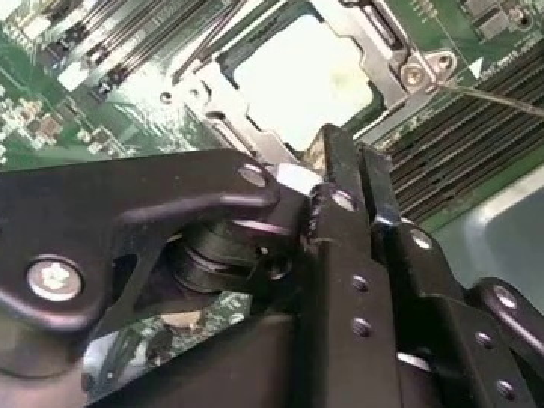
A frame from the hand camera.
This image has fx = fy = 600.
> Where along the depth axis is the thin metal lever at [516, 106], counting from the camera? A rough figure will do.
I'd estimate 9 inches.
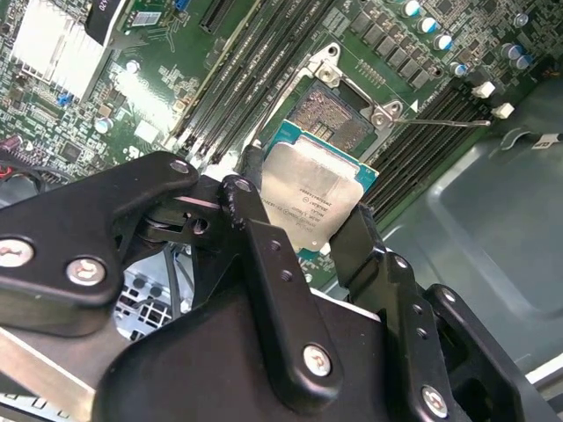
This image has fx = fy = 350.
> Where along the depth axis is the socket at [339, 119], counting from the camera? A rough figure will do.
I'd estimate 9 inches.
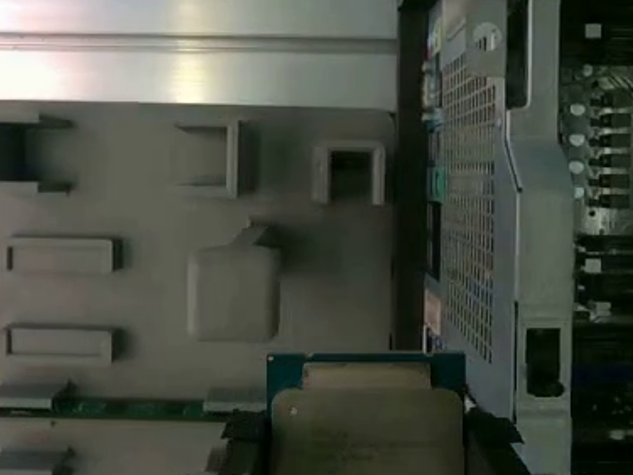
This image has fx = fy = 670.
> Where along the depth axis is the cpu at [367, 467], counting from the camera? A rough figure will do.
I'd estimate 6 inches.
